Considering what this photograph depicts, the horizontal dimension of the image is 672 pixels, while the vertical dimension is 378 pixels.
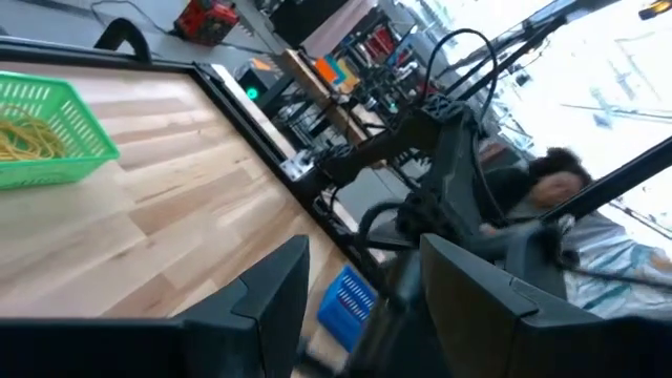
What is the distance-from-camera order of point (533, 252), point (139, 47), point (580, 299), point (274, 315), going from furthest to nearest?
point (580, 299)
point (139, 47)
point (533, 252)
point (274, 315)

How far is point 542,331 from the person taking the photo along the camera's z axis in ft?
0.175

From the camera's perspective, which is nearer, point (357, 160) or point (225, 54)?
point (357, 160)

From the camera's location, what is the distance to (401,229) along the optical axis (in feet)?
1.075

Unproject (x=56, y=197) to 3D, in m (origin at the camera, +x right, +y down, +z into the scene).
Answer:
(-0.301, 0.007, 0.359)

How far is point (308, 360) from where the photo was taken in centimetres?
23.4

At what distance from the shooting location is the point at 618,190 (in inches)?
24.17

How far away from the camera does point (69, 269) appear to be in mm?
326

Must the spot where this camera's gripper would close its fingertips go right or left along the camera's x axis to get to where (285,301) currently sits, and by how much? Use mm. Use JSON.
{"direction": "left", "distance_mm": 22}

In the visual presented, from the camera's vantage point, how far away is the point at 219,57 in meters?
3.323

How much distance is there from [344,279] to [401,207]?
0.344 meters

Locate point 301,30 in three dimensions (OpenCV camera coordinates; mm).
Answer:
(-594, -2630, 5541)

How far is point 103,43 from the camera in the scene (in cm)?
61.5

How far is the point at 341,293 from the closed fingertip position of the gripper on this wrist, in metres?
0.566

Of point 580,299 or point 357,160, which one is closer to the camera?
point 357,160

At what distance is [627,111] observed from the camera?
12.417 ft

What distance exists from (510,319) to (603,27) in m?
4.794

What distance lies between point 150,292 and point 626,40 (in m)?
4.804

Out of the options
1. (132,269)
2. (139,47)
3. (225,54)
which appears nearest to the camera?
(132,269)

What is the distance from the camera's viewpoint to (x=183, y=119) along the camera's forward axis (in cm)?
63.0

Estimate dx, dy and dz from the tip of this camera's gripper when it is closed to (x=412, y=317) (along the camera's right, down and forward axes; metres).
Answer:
(0.042, 0.070, 0.130)

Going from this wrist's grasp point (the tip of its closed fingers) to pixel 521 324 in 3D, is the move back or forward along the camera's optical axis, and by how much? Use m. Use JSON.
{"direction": "back", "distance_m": 0.052}

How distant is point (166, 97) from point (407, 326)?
0.608 metres

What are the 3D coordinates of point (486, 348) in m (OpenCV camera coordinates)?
(0.031, 0.032, 0.069)

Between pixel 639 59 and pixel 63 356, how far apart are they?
16.196ft

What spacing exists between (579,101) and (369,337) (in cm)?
480.7

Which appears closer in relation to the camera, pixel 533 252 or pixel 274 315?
pixel 274 315
